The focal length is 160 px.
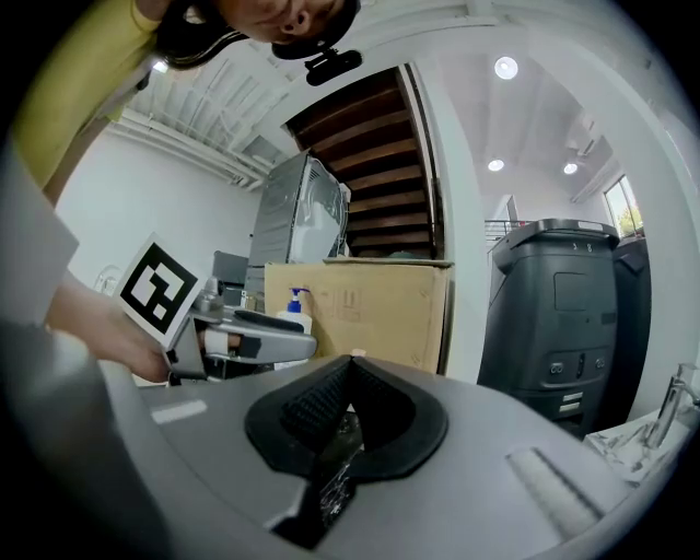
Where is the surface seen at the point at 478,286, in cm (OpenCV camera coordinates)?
(34.9, 2.6, 39.7)

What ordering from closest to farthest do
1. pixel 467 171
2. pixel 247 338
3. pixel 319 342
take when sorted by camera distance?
1. pixel 247 338
2. pixel 319 342
3. pixel 467 171

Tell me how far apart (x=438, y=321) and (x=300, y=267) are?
1.062ft

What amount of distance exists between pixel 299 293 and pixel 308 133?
190.5 cm

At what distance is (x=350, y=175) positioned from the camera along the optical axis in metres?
1.73

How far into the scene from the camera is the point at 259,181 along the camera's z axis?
2086 millimetres

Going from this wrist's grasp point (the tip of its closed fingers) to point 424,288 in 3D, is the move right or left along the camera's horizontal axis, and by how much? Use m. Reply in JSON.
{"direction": "right", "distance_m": 0.125}

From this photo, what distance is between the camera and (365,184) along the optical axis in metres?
1.69

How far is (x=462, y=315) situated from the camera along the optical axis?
0.41 m

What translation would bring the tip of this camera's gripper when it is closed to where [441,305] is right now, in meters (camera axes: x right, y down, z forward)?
(0.156, -0.004, 0.151)

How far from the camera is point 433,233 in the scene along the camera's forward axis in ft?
6.21

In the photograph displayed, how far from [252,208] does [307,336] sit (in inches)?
120.18

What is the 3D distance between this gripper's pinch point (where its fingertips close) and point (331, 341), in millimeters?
256

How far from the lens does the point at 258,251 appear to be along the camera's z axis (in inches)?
41.11

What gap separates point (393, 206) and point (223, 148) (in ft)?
8.26

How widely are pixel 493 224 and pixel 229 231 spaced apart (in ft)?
22.75

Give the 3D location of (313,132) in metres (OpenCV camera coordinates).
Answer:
(-0.417, -1.520, 1.405)

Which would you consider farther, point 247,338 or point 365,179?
point 365,179

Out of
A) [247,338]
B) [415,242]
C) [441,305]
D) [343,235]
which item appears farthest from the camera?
[415,242]

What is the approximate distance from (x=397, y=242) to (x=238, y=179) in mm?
2555

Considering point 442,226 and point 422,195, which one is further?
point 442,226

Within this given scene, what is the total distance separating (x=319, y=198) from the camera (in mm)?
1066

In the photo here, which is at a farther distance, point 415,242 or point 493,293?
point 415,242

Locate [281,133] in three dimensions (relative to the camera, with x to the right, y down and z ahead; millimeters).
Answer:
(-765, -1534, 1374)

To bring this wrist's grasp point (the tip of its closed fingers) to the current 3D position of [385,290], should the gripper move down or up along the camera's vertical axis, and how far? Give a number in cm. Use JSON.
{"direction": "up", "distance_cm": 2.9}

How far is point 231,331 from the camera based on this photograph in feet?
0.39

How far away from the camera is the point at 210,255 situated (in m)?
1.92
